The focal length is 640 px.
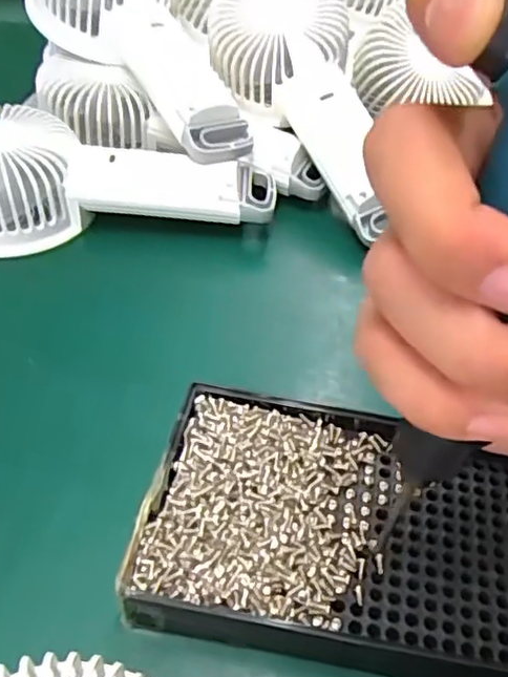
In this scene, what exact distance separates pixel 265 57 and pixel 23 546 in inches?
11.01

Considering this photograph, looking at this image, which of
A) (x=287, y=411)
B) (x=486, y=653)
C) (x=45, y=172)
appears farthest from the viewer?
(x=45, y=172)

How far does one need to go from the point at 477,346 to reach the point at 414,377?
0.062 ft

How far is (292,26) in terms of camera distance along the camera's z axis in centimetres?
36.7

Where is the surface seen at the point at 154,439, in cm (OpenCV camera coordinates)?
(-4.4, 4.5, 28.7)

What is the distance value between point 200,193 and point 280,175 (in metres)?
0.05

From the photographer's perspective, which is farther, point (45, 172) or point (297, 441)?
point (45, 172)

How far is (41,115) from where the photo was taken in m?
0.35

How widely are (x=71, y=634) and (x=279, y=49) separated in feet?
1.01

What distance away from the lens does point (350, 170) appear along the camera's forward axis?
1.138 ft

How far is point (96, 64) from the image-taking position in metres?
0.38

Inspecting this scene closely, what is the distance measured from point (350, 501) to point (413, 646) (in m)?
0.05

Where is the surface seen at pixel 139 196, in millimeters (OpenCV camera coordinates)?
(-58, -71, 335)

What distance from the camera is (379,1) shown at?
0.42 meters

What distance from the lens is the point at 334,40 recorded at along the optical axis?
36.9 centimetres

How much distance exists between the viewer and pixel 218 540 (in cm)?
21.2

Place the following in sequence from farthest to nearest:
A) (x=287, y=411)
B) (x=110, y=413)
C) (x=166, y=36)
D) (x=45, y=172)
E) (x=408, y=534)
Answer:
(x=166, y=36) → (x=45, y=172) → (x=110, y=413) → (x=287, y=411) → (x=408, y=534)

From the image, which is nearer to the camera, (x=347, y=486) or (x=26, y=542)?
(x=347, y=486)

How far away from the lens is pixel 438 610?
0.20 metres

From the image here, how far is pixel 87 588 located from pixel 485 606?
0.15m

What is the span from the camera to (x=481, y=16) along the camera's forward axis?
0.381ft

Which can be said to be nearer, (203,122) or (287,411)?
(287,411)

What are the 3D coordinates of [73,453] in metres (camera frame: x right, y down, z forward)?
(-0.078, 0.051, 0.282)
